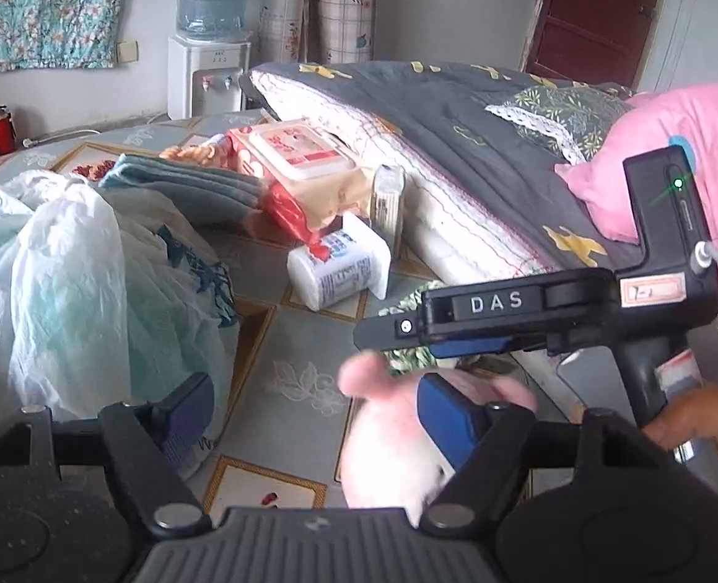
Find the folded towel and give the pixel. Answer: (x=194, y=188)
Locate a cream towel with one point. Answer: I can't spot any cream towel.
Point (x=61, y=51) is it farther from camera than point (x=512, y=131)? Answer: yes
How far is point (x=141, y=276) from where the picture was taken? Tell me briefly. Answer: Roughly 24.2 cm.
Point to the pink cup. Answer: This image doesn't seem to have a pink cup in it.
